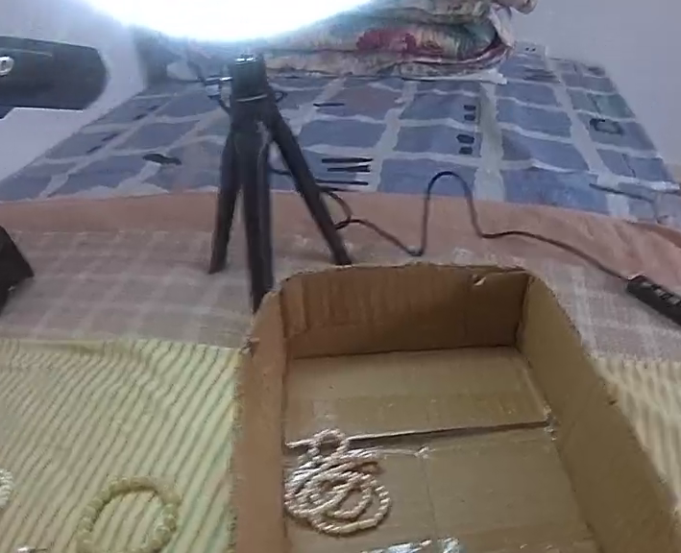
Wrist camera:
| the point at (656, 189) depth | 69.7cm. |
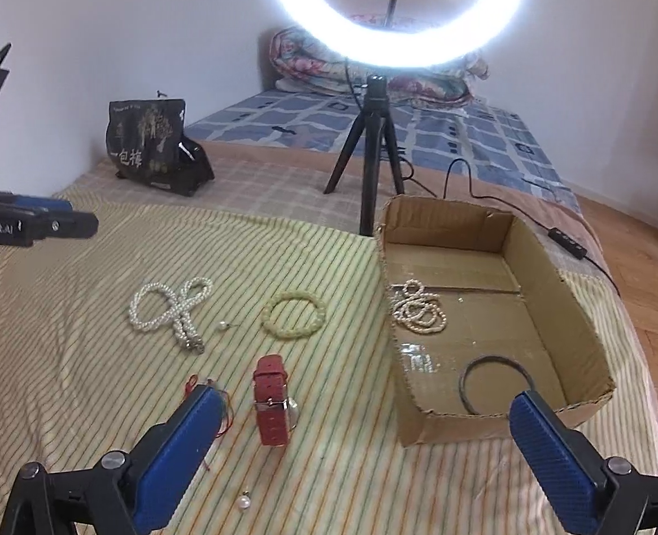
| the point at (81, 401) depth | 23.4cm. |
